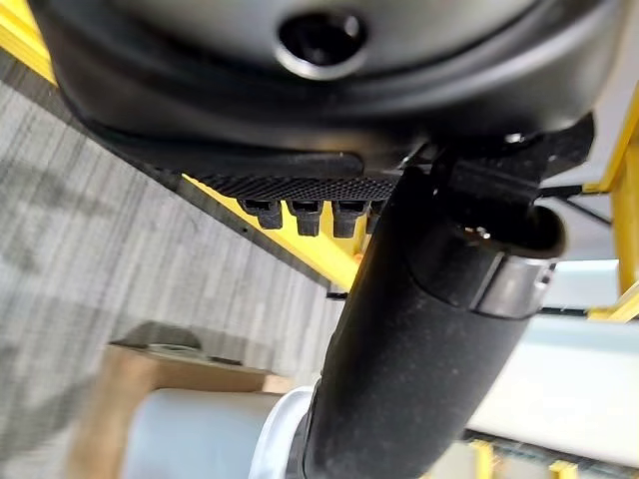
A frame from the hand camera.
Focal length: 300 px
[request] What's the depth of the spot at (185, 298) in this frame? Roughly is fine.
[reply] 74 centimeters
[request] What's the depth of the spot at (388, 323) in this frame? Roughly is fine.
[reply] 7 centimeters
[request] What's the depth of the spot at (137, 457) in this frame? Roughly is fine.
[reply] 44 centimeters
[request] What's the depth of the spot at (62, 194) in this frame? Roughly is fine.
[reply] 53 centimeters
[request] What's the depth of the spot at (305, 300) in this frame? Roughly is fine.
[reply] 116 centimeters
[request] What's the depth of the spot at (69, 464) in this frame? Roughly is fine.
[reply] 52 centimeters
